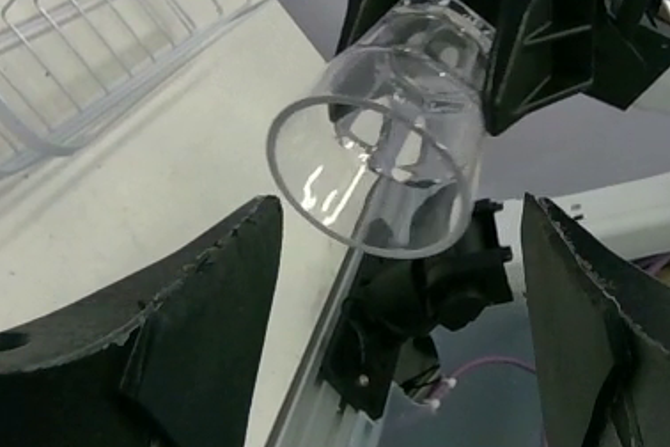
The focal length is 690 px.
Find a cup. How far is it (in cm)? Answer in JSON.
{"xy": [376, 153], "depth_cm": 22.8}
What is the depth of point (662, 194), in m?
0.530
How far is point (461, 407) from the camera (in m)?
0.697
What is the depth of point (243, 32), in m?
0.698
